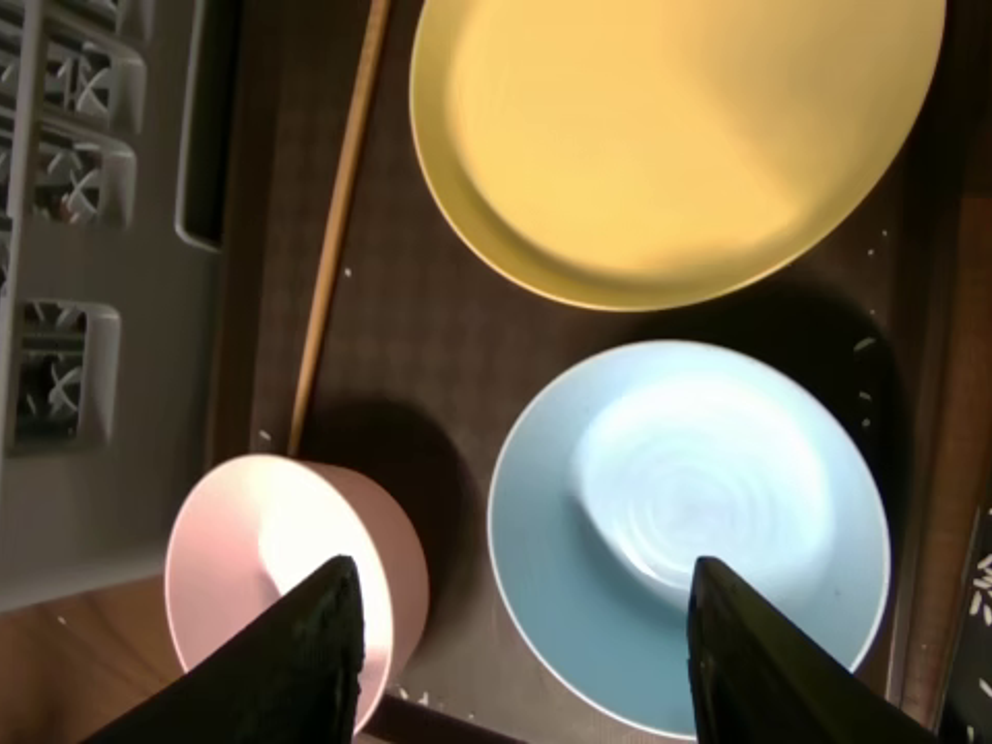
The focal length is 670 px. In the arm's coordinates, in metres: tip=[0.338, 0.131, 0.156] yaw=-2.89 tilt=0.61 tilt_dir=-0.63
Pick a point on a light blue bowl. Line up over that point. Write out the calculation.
Light blue bowl: at (691, 525)
Spot straight below the gripper: (697, 478)
Offset right in the image ≈ -0.003 m
Offset up in the image ≈ -0.017 m
Image right, in the arm's axes = (cos(yaw), sin(yaw)) = (cos(-2.89), sin(-2.89)) = (-0.969, -0.249)
Image up, in the arm's axes = (-sin(yaw), cos(yaw)) = (0.249, -0.969)
Move = offset right × image right + offset up × image up = -0.003 × (-0.969, -0.249) + (-0.017) × (0.249, -0.969) = (-0.001, 0.017) m
New position = tip + move = (0.338, 0.131) + (-0.001, 0.017) = (0.337, 0.148) m
Length of the move = √((-0.001)² + 0.017²) = 0.017 m
Lined up already (within 0.02 m)? 0.017 < 0.02, so yes
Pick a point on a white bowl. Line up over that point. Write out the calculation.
White bowl: at (286, 559)
Spot straight below the gripper: (697, 478)
Offset right in the image ≈ -0.190 m
Offset up in the image ≈ -0.049 m
Image right, in the arm's axes = (cos(yaw), sin(yaw)) = (cos(-2.89), sin(-2.89)) = (-0.969, -0.249)
Image up, in the arm's axes = (-sin(yaw), cos(yaw)) = (0.249, -0.969)
Move = offset right × image right + offset up × image up = -0.190 × (-0.969, -0.249) + (-0.049) × (0.249, -0.969) = (0.172, 0.095) m
New position = tip + move = (0.338, 0.131) + (0.172, 0.095) = (0.510, 0.226) m
Length of the move = √(0.172² + 0.095²) = 0.196 m
Lined up already (within 0.02 m)? 0.196 ≥ 0.02, so no
